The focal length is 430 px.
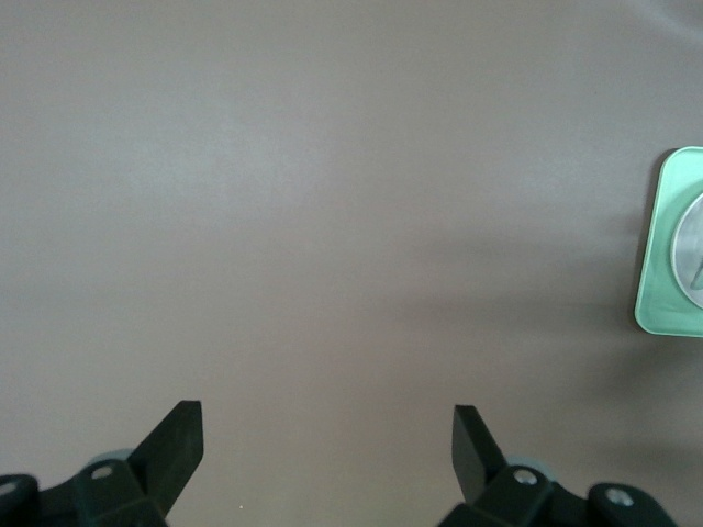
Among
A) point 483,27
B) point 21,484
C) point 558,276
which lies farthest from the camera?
point 558,276

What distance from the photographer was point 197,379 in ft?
2.095

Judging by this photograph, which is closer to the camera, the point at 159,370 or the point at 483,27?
the point at 483,27

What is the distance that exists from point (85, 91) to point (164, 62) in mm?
117

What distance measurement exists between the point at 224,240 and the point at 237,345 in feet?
0.510

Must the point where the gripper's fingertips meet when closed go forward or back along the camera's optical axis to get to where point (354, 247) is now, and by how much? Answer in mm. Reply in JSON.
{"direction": "forward", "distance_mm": 442}

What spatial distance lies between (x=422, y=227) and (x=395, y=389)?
0.244 metres

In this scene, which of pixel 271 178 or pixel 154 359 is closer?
pixel 271 178

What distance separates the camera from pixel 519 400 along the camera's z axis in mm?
641

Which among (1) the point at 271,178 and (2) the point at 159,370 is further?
(2) the point at 159,370

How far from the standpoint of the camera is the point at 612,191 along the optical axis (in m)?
0.594

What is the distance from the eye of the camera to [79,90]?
575mm

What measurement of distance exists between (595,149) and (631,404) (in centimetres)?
38.6

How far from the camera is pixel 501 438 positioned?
65.0 centimetres

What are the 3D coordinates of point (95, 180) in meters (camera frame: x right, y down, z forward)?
(-0.365, -0.123, 0.594)

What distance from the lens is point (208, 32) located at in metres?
0.563

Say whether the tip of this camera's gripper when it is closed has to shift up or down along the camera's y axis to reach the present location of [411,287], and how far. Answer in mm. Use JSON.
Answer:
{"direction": "up", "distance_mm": 35}

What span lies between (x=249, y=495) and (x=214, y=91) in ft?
1.993

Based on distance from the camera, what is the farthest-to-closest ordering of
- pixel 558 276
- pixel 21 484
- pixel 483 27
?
1. pixel 558 276
2. pixel 483 27
3. pixel 21 484

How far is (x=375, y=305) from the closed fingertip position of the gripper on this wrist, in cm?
45.6

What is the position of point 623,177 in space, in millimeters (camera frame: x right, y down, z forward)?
(376, -127, 591)

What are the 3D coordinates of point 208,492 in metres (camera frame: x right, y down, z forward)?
(-0.232, 0.355, 0.668)

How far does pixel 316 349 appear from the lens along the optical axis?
0.630 m

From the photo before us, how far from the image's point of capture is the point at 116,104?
57.8 centimetres

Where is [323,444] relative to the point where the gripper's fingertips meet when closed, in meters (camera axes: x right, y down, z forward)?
(-0.038, 0.209, 0.489)

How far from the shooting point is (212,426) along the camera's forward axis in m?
0.650

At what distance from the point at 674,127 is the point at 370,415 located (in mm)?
593
